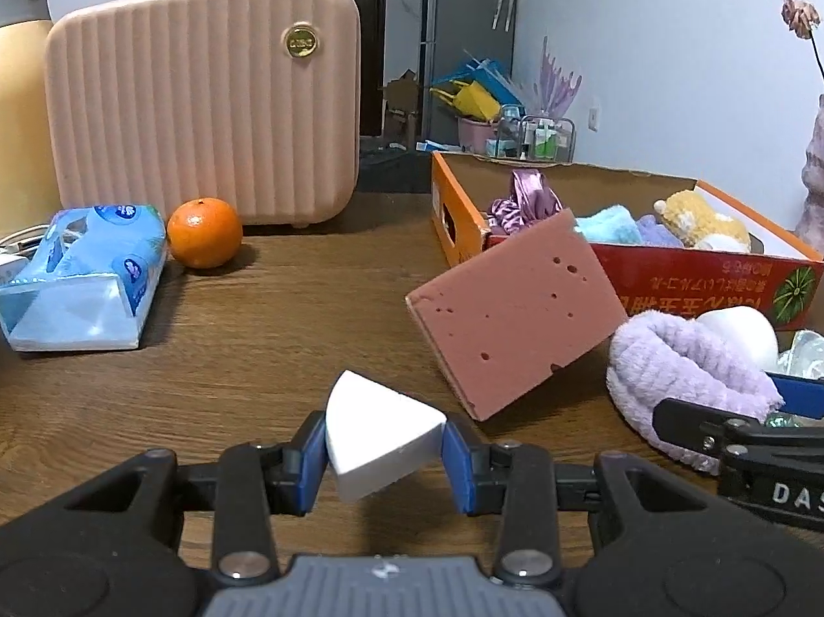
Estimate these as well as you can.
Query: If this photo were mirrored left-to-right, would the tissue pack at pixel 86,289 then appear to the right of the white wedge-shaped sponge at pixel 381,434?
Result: yes
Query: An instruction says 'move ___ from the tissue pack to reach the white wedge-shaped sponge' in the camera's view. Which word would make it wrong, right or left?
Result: left
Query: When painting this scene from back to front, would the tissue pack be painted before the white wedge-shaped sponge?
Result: yes
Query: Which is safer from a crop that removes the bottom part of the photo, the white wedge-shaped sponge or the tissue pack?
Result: the tissue pack
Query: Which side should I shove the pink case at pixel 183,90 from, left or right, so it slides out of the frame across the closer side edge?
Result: right
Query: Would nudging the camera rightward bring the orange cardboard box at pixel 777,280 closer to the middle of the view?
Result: yes
